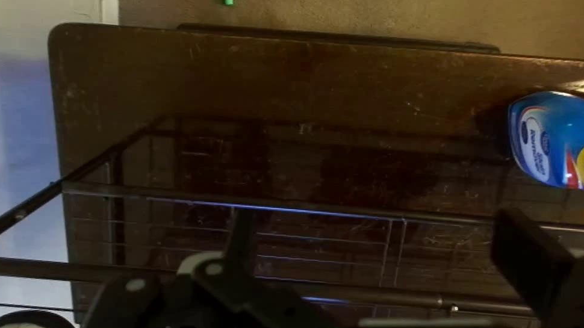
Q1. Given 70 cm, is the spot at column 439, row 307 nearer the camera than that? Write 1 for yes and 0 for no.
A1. 1

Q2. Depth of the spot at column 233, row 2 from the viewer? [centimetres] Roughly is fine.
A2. About 126 cm from the camera.

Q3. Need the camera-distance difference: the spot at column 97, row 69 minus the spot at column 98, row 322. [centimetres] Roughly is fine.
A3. I'd say 51 cm.

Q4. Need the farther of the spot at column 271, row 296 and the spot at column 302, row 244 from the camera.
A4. The spot at column 302, row 244 is further.

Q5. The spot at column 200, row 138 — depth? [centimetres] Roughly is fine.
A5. Somewhere near 63 cm.

